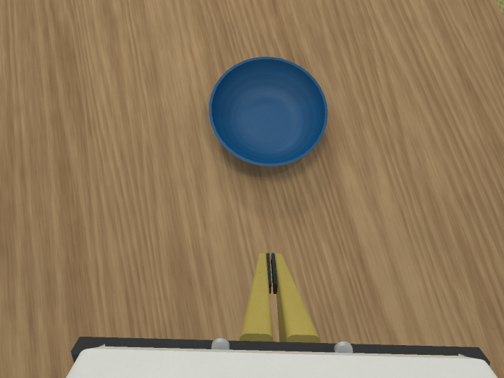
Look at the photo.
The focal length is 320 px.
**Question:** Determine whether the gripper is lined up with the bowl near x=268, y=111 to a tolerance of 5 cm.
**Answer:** Yep

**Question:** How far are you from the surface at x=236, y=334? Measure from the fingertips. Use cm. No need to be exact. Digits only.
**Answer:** 21

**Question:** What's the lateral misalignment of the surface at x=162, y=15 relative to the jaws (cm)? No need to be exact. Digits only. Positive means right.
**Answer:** -12

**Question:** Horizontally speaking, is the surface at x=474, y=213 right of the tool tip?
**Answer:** Yep

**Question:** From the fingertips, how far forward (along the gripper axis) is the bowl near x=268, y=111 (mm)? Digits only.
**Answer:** 254

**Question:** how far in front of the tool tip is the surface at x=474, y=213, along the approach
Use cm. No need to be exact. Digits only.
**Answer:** 20

